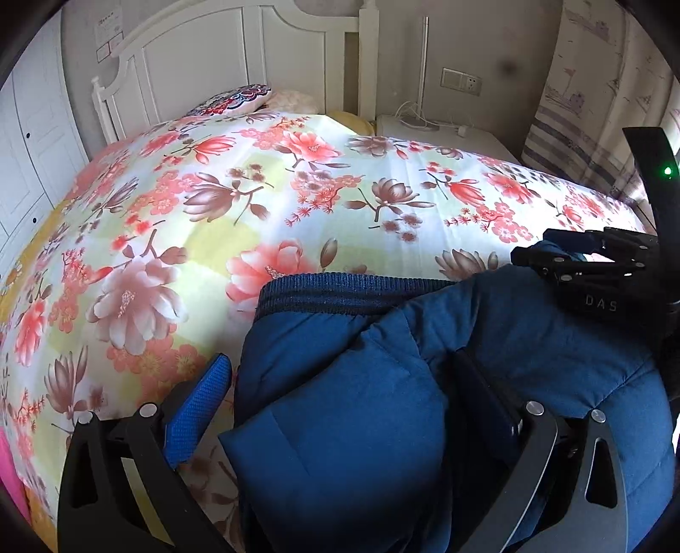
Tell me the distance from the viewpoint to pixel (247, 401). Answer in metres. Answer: 0.097 m
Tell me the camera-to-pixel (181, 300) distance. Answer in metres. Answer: 0.161 m
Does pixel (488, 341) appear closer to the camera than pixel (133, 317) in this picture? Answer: Yep
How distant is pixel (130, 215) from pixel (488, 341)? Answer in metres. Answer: 0.299 m
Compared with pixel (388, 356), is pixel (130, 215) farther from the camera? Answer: Yep
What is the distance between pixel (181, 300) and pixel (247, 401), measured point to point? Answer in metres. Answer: 0.104 m
